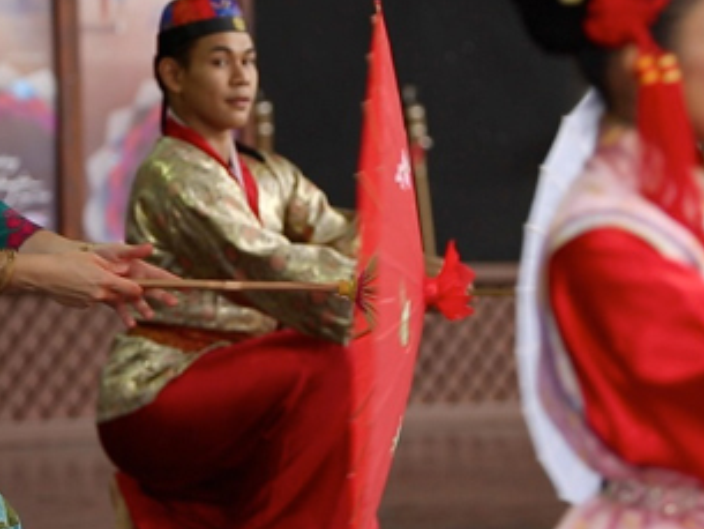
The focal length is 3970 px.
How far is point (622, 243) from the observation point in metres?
3.22

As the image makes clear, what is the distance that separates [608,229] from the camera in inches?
127

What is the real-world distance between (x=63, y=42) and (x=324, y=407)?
17.2 ft

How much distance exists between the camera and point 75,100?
40.7 ft

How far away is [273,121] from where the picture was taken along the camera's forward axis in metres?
13.5

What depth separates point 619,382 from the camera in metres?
3.23

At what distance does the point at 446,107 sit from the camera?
1376 centimetres

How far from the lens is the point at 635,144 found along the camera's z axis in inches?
132

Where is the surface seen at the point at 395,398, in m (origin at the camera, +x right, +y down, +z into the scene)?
(0.06, 0.17, 5.05)

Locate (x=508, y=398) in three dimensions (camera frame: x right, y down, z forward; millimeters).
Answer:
(542, 462, 13723)

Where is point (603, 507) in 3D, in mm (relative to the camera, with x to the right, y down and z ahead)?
(212, 205, 3354)

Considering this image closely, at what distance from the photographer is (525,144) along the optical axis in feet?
45.5

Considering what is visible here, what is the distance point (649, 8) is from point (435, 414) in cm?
1022

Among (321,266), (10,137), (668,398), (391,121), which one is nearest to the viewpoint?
(668,398)

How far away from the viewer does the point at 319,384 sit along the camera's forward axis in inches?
286

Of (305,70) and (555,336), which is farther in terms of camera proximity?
(305,70)

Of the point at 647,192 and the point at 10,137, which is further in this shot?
the point at 10,137

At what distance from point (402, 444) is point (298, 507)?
16.2 ft

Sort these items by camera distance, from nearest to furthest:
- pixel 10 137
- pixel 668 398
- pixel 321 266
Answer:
pixel 668 398, pixel 321 266, pixel 10 137

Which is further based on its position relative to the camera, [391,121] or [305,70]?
[305,70]

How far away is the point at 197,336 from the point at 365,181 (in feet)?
7.60

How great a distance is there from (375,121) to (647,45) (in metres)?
1.96

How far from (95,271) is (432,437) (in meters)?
7.56
